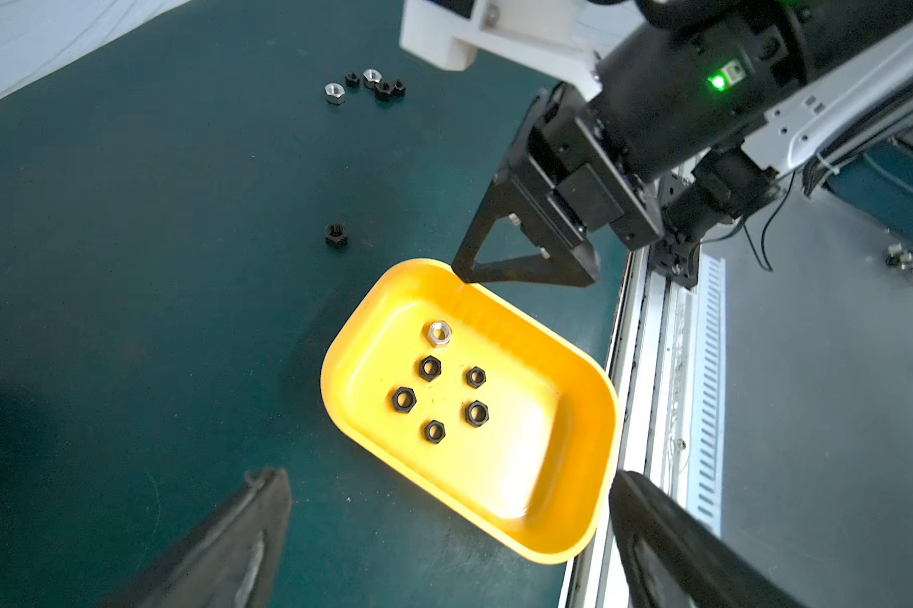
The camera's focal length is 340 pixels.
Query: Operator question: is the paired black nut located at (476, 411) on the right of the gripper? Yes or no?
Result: yes
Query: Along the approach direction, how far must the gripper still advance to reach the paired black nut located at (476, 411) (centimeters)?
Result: 18.9
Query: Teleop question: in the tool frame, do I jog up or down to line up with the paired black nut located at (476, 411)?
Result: down
